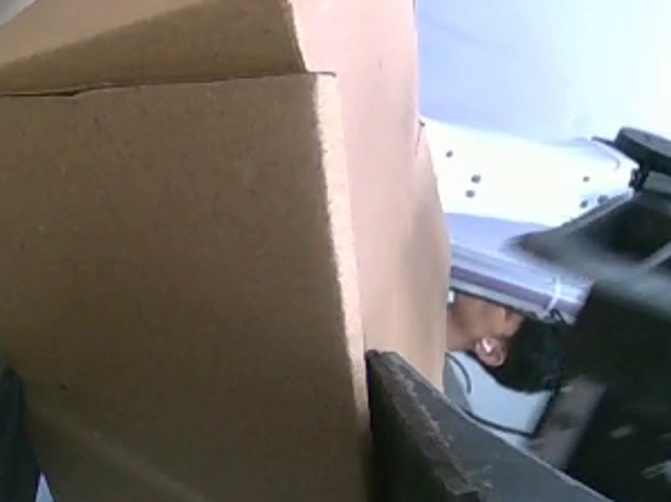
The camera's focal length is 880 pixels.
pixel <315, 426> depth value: 12 centimeters
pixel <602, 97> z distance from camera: 81 centimeters
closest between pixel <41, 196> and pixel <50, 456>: Pixel <41, 196>
